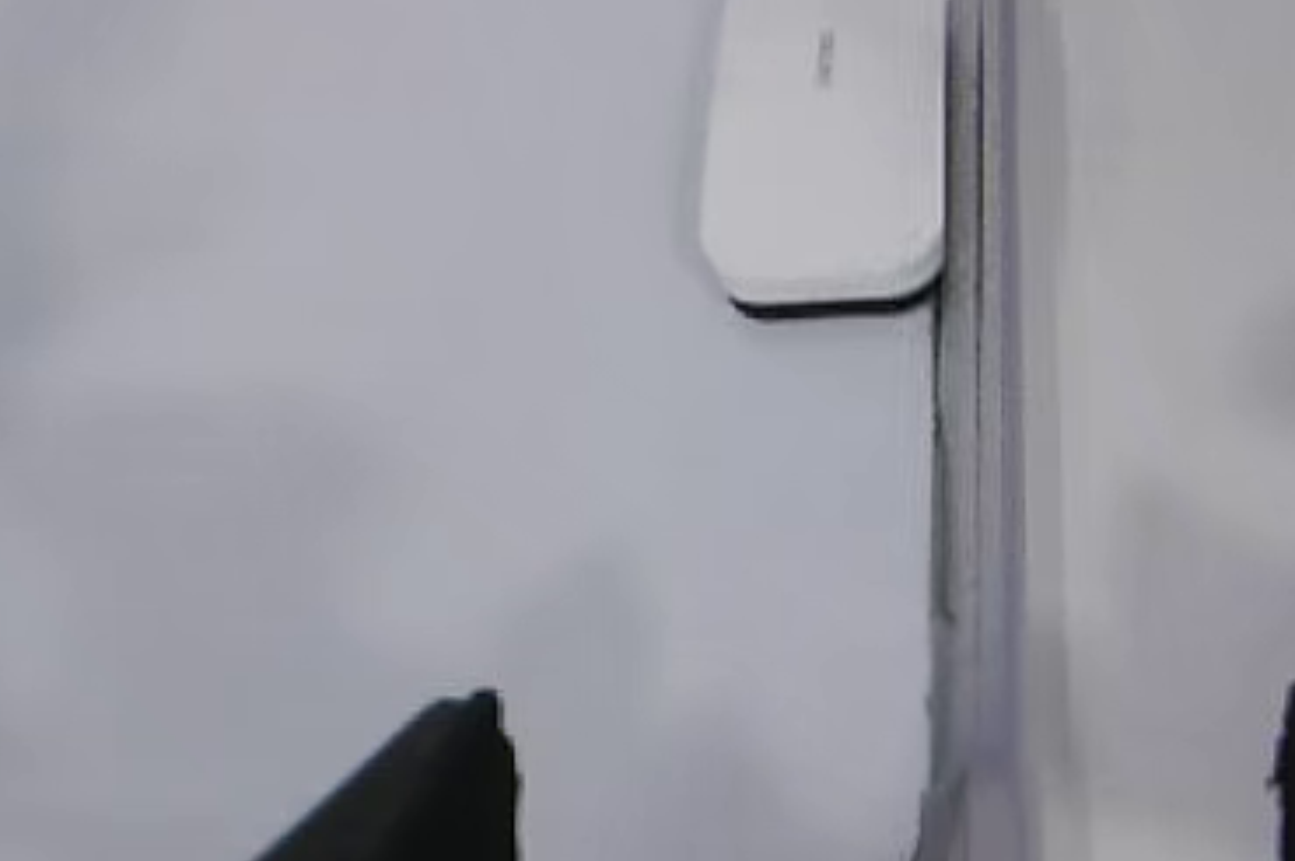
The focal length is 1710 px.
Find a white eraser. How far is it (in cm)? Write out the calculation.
Position in the image: (820, 169)
Edges: (709, 123), (944, 127)
Size in pixels = sqrt((944 - 709)^2 + (127 - 123)^2) = 235 px
True size ≈ 6.1 cm
Depth = focal length * true size / size in pixels = 1710 * 6.1 / 235 = 44.4 cm
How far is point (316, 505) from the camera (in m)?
0.424
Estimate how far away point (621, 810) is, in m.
0.366
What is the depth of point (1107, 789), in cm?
36.6
